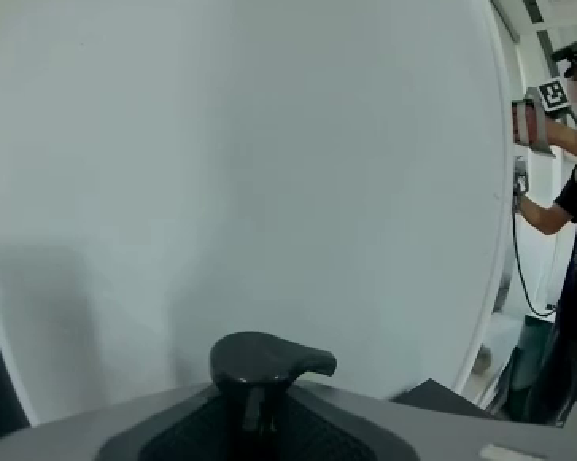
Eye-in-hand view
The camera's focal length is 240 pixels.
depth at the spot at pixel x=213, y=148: 11.0cm
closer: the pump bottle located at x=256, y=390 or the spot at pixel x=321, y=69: the pump bottle located at x=256, y=390
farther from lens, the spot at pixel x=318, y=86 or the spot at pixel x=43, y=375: the spot at pixel x=318, y=86
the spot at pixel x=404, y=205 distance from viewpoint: 19.8cm
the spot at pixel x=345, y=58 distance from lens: 15.2cm
